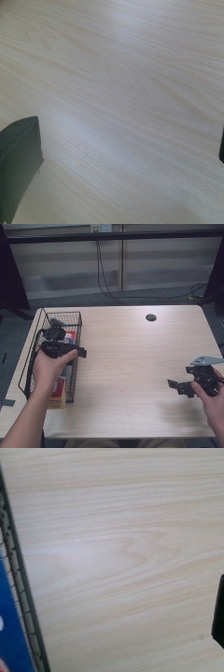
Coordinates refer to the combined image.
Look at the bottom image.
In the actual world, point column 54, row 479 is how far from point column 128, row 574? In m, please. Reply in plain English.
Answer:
Point column 128, row 574 lies at a distance from point column 54, row 479 of about 0.115 m.
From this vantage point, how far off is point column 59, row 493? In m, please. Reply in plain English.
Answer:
Point column 59, row 493 has a depth from the camera of 0.259 m.
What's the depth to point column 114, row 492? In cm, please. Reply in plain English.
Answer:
The camera is separated from point column 114, row 492 by 28.3 cm.
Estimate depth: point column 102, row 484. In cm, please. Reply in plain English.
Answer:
Point column 102, row 484 is at a depth of 28.0 cm.
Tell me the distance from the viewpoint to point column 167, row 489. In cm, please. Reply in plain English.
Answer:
Point column 167, row 489 is at a depth of 30.9 cm.
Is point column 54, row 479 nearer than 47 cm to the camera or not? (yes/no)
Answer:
Yes.
